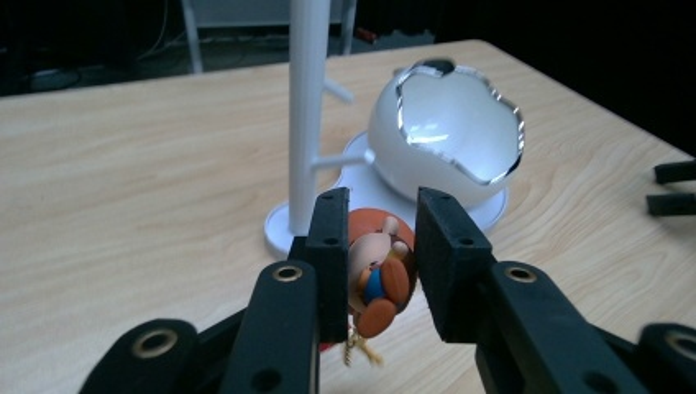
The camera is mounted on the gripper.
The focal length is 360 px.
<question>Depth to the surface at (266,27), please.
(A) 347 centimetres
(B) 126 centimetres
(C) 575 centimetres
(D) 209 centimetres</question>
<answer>(D) 209 centimetres</answer>
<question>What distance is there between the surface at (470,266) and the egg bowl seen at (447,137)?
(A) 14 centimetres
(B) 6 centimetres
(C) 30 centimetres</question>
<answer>(C) 30 centimetres</answer>
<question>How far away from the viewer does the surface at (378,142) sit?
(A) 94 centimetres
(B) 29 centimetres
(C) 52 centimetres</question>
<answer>(B) 29 centimetres</answer>
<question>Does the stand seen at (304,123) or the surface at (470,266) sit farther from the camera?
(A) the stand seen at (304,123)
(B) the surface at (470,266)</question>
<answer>(A) the stand seen at (304,123)</answer>
